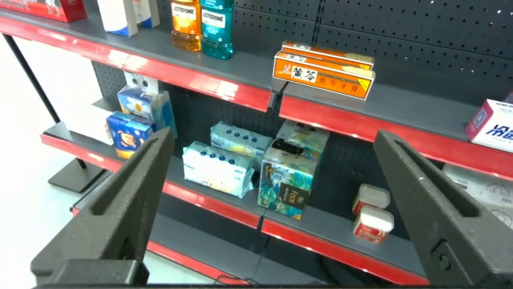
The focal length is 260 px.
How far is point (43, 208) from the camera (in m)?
1.207
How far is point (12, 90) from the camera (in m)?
1.723
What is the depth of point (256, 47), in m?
0.648
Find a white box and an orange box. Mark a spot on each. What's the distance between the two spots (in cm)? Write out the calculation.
White box: at (116, 20), depth ≈ 60.3 cm
Orange box: at (345, 79), depth ≈ 48.6 cm
Difference in the image plane ≈ 51.6 cm
Depth difference = 60.3 − 48.6 = 11.7 cm
Distance = √(difference in the image plane² + depth difference²) = √(51.6² + 11.7²) = 52.9 cm
